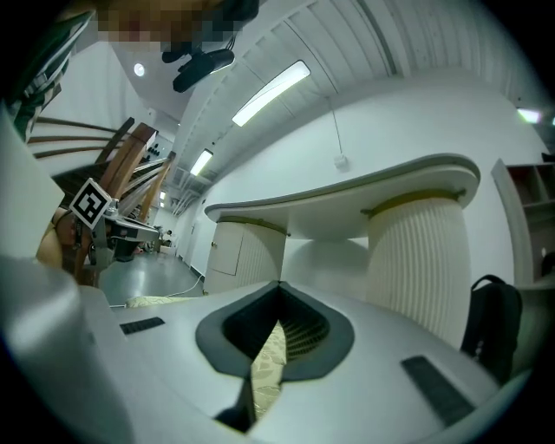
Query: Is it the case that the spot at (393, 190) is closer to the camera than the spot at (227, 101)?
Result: yes
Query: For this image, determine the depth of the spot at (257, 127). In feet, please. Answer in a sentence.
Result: Along the camera's viewing axis, the spot at (257, 127) is 6.4 ft out.
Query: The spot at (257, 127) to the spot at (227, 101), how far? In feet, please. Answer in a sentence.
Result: The segment joining the spot at (257, 127) and the spot at (227, 101) has a length of 2.1 ft.
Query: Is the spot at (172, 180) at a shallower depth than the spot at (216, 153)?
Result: no
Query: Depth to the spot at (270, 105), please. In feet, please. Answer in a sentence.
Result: The depth of the spot at (270, 105) is 5.1 ft.
